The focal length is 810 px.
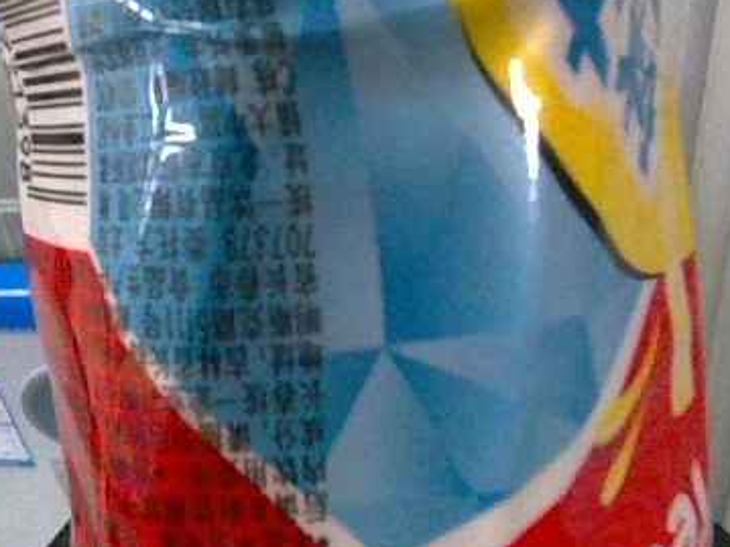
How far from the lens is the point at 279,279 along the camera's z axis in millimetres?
58

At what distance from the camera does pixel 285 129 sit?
57mm

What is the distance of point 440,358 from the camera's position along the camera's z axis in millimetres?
59

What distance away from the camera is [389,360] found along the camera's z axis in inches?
2.31

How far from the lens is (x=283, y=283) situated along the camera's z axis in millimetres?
58

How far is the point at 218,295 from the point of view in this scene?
0.06 meters

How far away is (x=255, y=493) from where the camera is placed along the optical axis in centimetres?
5.9

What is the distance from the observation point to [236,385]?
0.06 m

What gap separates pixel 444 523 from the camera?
0.06 metres
